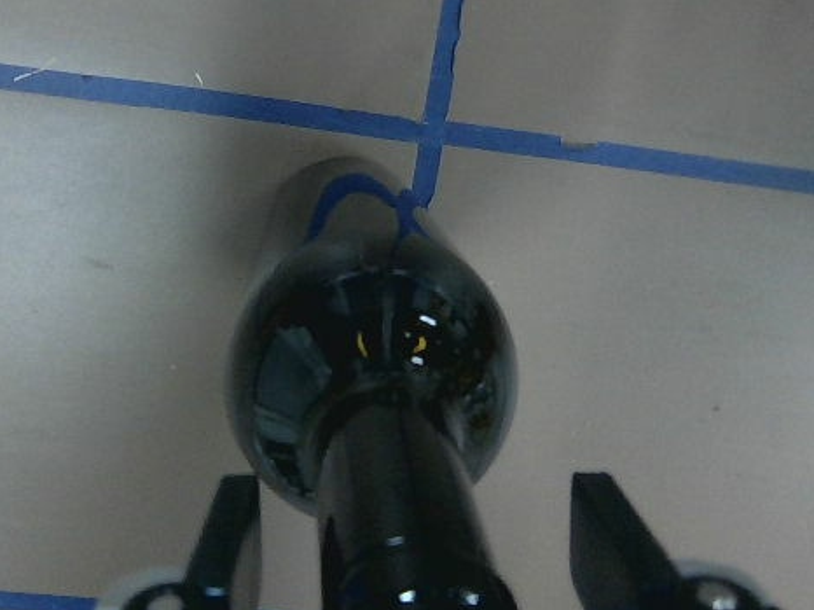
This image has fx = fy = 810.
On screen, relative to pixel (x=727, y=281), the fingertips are lower.
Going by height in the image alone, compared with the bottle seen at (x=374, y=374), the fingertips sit lower.
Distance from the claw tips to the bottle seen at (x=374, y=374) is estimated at 3 centimeters.
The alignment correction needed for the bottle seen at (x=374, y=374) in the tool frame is 1 centimeter to the left and 3 centimeters up.
